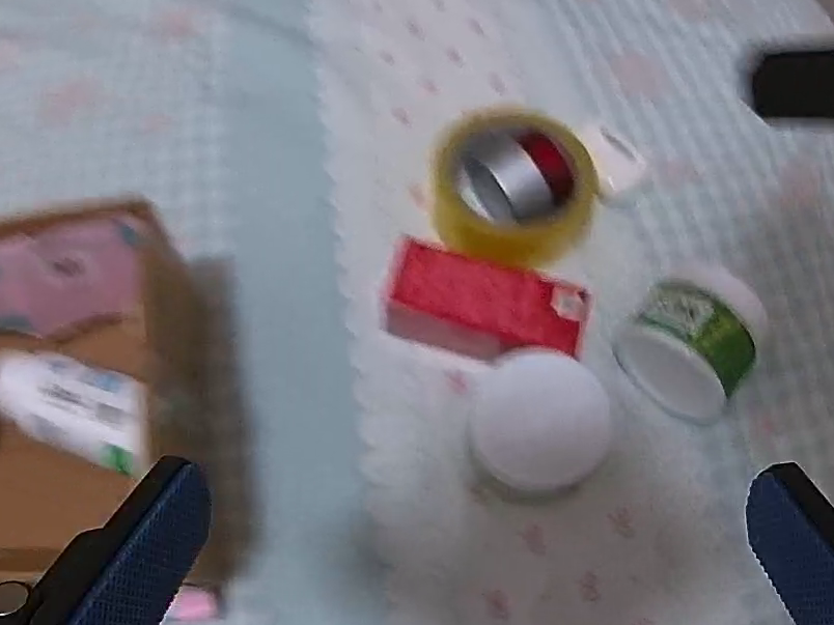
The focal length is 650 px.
Prompt: If one person said the white bottle at [68, 404] is left of the yellow tape roll and another said the yellow tape roll is left of the white bottle at [68, 404], which claim would be right, the first claim or the second claim?
A) the second claim
B) the first claim
Response: B) the first claim

Prompt: If the yellow tape roll tows the white bottle at [68, 404] behind it, which way is the pair heading in the image, left or right?
A) right
B) left
Response: A) right

Prompt: Going by the picture, should the cardboard box at [0, 512] be shifted right or left to make it less off-centre?
A) left
B) right
Response: B) right

